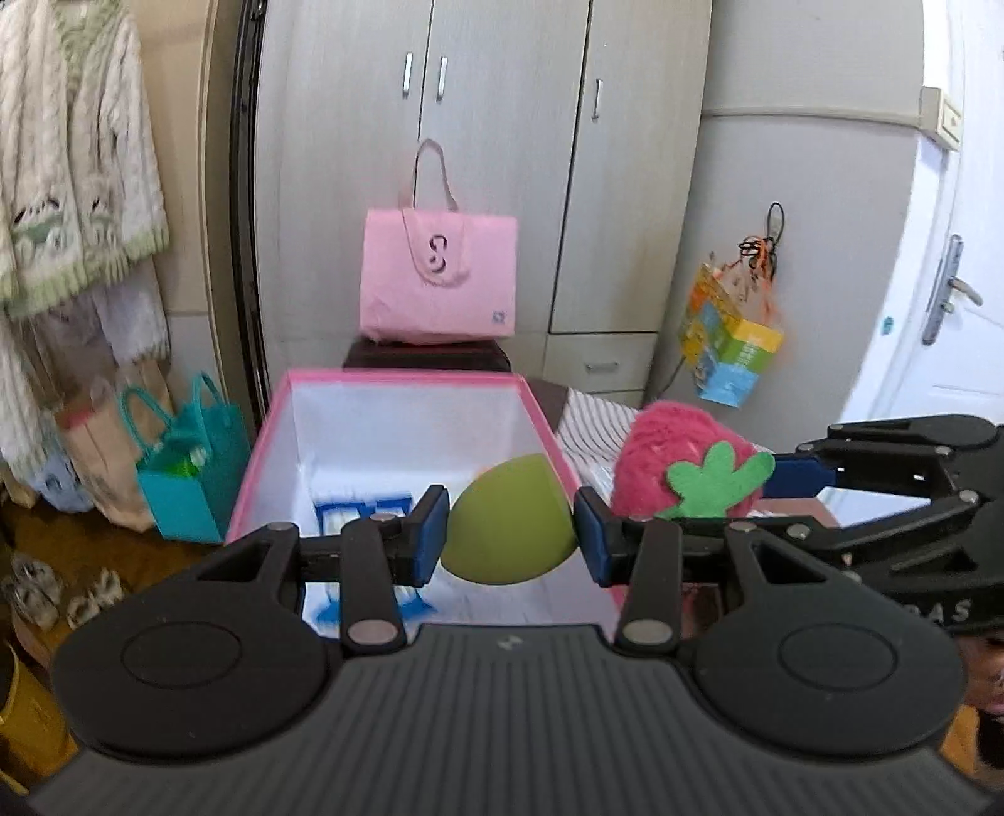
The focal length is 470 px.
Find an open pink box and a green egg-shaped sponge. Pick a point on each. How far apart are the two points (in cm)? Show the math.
Open pink box: at (401, 376), depth ≈ 37.9 cm
Green egg-shaped sponge: at (507, 521), depth ≈ 13.8 cm
Offset across the image ≈ 10.0 cm
Depth offset = 37.9 − 13.8 = 24.1 cm
Straight-line distance = √(offset across the image² + depth offset²) = √(10.0² + 24.1²) = 26.1 cm
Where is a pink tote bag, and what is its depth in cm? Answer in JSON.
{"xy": [439, 277], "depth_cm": 90.8}
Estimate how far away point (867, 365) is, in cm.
62.0
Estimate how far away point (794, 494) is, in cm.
15.6
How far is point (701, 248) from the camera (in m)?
1.094
